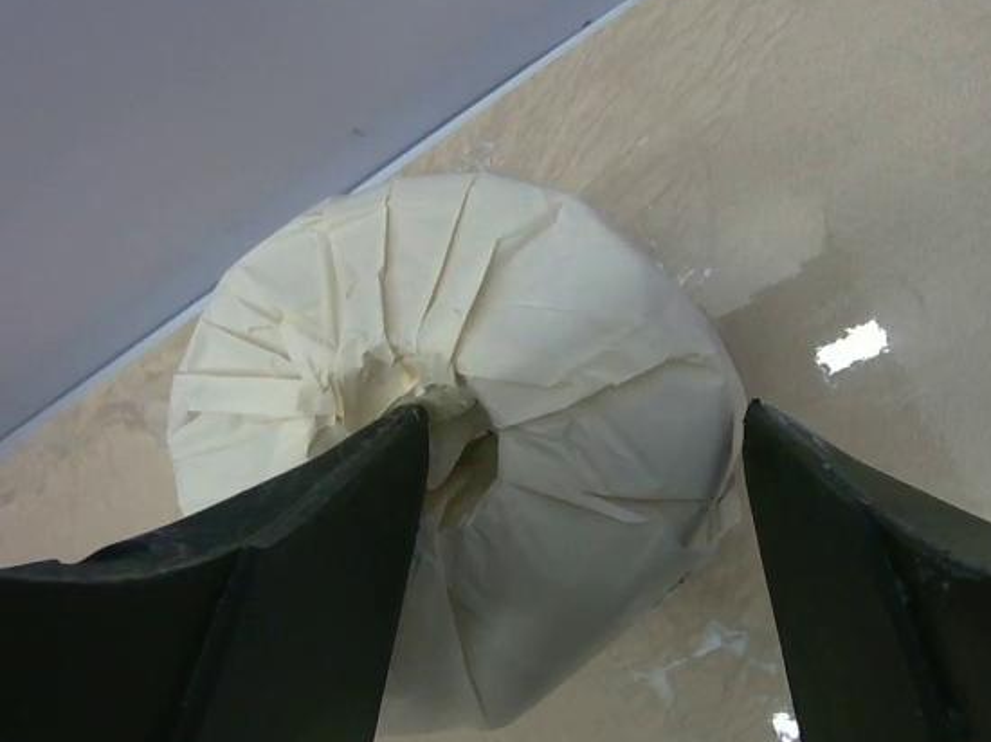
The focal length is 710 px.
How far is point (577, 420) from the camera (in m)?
0.12
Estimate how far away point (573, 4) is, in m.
0.25
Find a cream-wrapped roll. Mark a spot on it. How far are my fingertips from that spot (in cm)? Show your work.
Where the fingertips would meet: pixel (584, 420), depth: about 14.9 cm
Cream-wrapped roll: pixel (472, 310), depth: about 12.8 cm
Ahead = object depth - fingertip depth = 12.8 - 14.9 = -2.1 cm
Right of the fingertips: about -2.0 cm
Down from the fingertips: about -2.2 cm
Straight-line distance = sqrt(ahead^2 + right^2 + down^2) = sqrt((-2.1)^2 + (-2.0)^2 + (-2.2)^2) = 3.6 cm
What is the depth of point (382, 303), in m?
0.13
